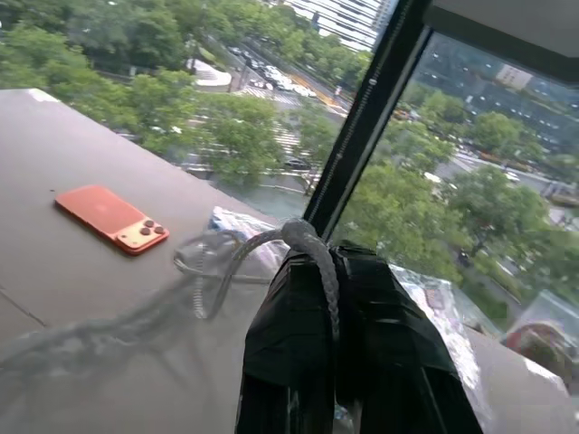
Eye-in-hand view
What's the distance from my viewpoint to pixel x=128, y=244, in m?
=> Pixel x=128, y=244 sits about 0.455 metres away.
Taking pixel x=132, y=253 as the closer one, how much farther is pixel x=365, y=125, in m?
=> Looks like 0.232 metres.
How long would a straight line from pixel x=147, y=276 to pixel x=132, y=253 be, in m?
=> It's about 0.042 metres.
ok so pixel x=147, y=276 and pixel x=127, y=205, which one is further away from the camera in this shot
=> The more distant is pixel x=127, y=205.
